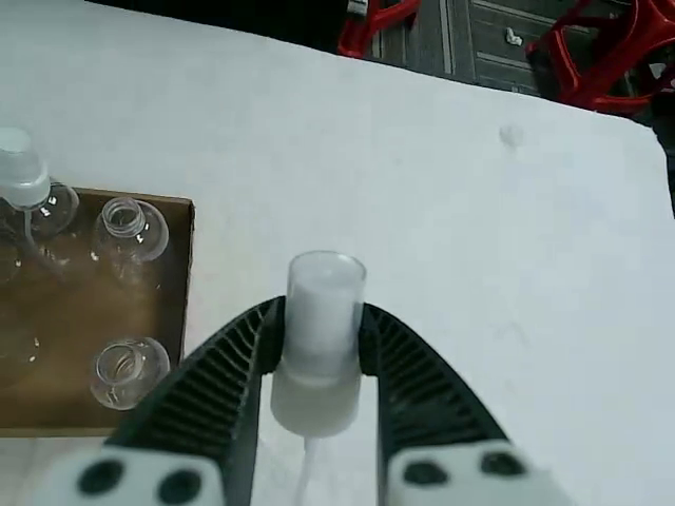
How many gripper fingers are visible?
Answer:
Two gripper fingers are visible.
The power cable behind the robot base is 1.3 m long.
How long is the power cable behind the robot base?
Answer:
The power cable is 1.3 m long.
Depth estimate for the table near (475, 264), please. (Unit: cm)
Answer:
45.2 cm
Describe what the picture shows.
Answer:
A black-fingered gripper holds a translucent white cap or pump top above a white surface, with a shallow brown box of clear bottles to the left and red stools in the background.
